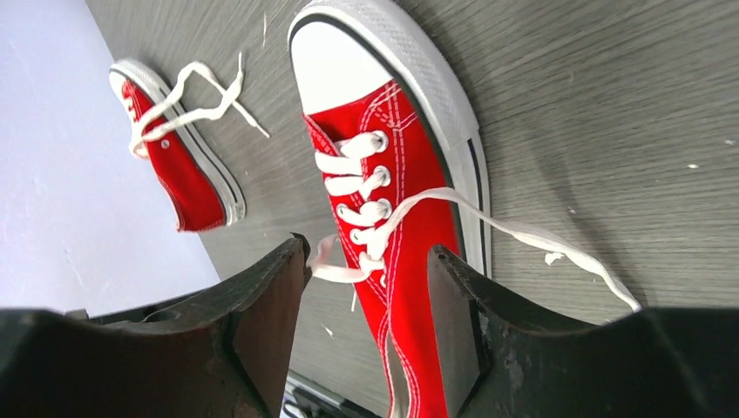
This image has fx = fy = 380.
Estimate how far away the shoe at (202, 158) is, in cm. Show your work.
True span ≈ 16.3 cm
Edges: (179, 74), (222, 225)
Span in the image = sqrt((222 - 179)^2 + (225 - 74)^2) = 157 px
Depth = focal length * true span / span in the image = 380 * 16.3 / 157 = 39.5 cm
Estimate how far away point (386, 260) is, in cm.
18.6
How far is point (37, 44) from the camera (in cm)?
56.3
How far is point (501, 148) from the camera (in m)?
0.176
